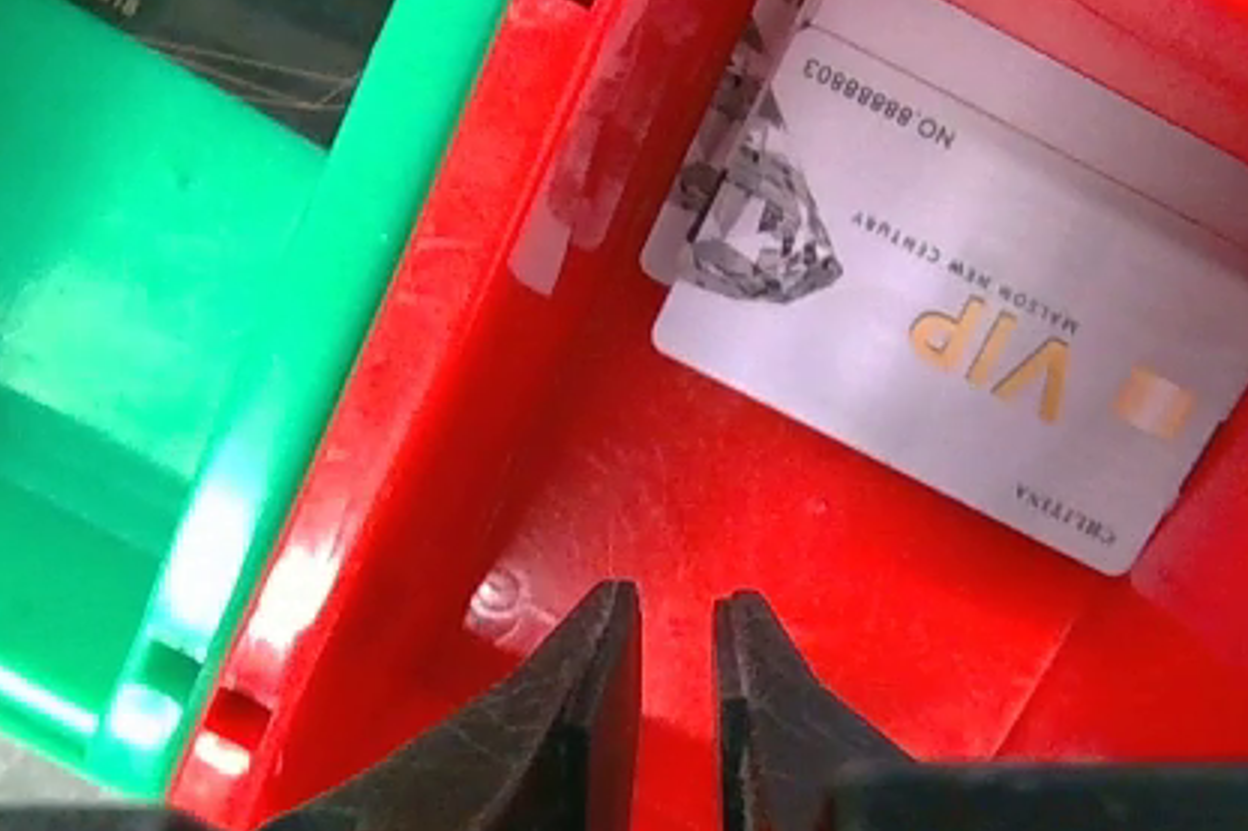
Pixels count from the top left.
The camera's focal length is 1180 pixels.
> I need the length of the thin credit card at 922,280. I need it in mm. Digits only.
88
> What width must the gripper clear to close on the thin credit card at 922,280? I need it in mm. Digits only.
55
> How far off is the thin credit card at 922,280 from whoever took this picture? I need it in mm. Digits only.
186
